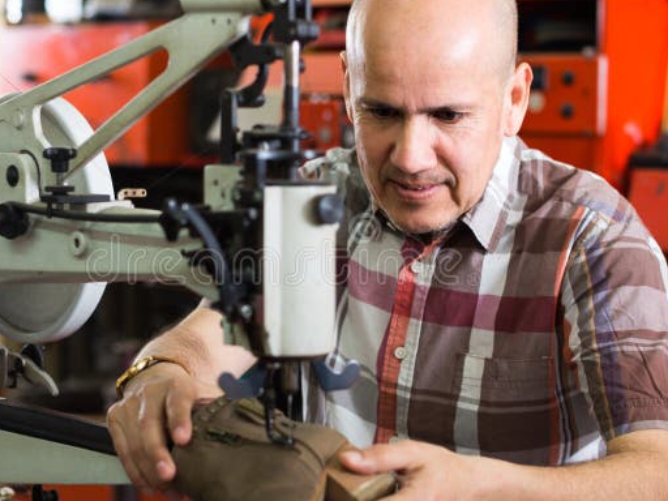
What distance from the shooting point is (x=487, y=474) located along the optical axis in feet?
3.65

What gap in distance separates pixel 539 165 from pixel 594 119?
73.7 inches

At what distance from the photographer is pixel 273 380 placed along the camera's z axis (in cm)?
112

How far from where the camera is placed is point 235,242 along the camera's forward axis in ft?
3.62

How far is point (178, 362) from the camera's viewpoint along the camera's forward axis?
55.8 inches

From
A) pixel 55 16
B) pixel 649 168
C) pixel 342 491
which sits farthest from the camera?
pixel 55 16

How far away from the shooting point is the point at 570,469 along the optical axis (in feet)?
3.92

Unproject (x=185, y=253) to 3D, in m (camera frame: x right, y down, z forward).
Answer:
(-0.13, 0.00, 1.13)

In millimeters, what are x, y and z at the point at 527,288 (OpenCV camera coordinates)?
(225, 45, 1493)

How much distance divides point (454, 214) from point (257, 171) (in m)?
0.45

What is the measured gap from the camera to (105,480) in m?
1.26

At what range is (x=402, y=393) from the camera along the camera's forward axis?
154cm

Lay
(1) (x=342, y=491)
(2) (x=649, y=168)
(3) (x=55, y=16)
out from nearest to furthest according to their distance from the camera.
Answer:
(1) (x=342, y=491) → (2) (x=649, y=168) → (3) (x=55, y=16)

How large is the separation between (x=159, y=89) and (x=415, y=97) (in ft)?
1.01

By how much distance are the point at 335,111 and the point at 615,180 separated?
764 mm

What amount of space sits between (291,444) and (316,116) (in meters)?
2.45

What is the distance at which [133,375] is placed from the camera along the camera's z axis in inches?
54.6

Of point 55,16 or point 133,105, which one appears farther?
point 55,16

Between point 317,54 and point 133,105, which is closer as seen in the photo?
point 133,105

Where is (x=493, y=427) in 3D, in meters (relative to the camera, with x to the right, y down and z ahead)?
(0.19, 0.21, 1.49)

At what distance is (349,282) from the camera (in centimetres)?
162

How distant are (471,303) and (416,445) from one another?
18.6 inches

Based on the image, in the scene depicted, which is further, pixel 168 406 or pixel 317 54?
pixel 317 54
